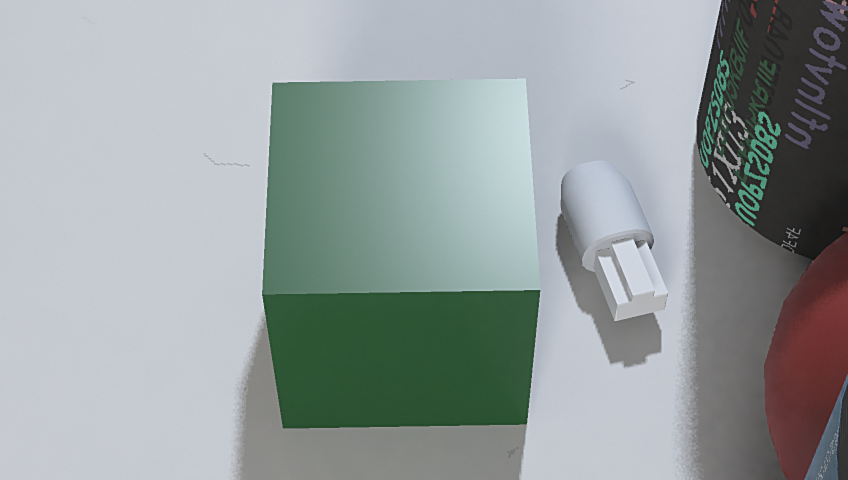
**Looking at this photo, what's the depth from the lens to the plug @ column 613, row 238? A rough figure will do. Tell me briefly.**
The plug @ column 613, row 238 sits about 356 millimeters away.

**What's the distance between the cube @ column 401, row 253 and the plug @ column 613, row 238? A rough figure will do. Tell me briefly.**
My estimate is 67 millimeters.

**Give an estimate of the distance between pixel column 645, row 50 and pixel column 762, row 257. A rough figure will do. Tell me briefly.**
67 millimeters or so.

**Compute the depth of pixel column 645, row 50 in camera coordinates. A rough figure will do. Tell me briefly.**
The camera is 406 millimeters from pixel column 645, row 50.

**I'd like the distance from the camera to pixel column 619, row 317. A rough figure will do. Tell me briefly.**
Its depth is about 354 millimeters.

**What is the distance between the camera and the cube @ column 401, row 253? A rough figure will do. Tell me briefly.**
It's about 308 millimeters away.

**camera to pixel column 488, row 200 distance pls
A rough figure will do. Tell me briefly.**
About 315 millimeters from the camera.

